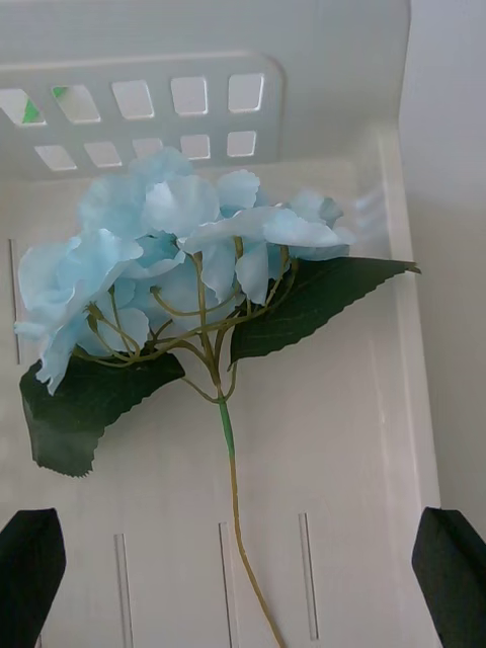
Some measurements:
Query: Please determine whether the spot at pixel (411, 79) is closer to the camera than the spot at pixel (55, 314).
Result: Nope
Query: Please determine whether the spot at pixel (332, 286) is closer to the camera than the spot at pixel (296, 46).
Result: Nope
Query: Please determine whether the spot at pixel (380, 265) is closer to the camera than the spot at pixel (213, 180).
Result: Yep
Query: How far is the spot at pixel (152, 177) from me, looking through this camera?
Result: 18.0 centimeters
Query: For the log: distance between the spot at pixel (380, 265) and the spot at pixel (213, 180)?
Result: 11.0 centimeters
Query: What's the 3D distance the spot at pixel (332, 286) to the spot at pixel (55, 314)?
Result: 12.6 centimeters
